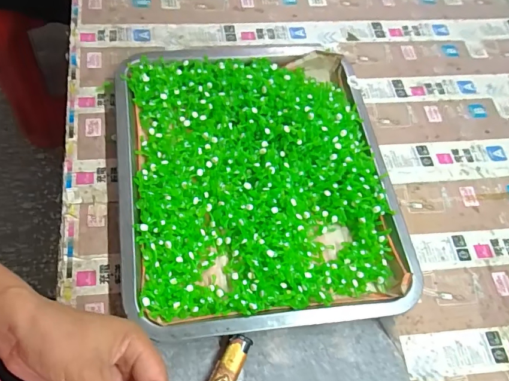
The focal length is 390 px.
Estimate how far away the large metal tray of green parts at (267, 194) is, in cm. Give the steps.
Edge pixels: (120, 258), (418, 258)
Actual size: about 29.5 cm
Apparent size = 418 - 120 = 298 px
Depth = focal length * actual size / apparent size = 390 * 29.5 / 298 = 38.6 cm
